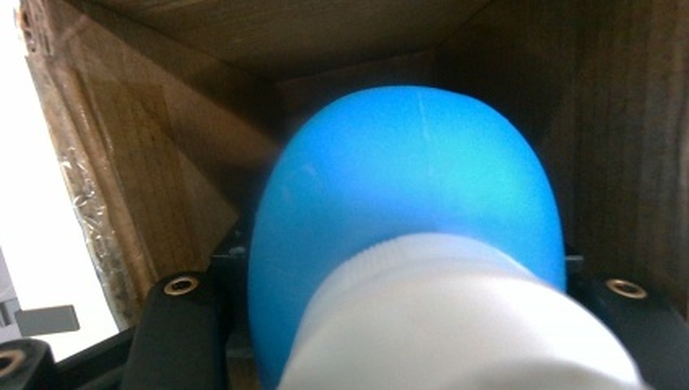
By my estimate, pixel (39, 335) is 271 mm from the camera.
The distance from the camera to pixel (330, 96) is 219 mm.
The real-world distance between pixel (413, 277) and pixel (671, 317) is approximately 54 mm.
The distance between the camera and pixel (671, 317) comes out to 69 mm.
The segment joining pixel (111, 359) and pixel (304, 298) has a length of 44 mm.
From where the picture was taken, pixel (413, 277) is about 61 mm away.
From the lens, pixel (111, 359) is about 77 mm away.
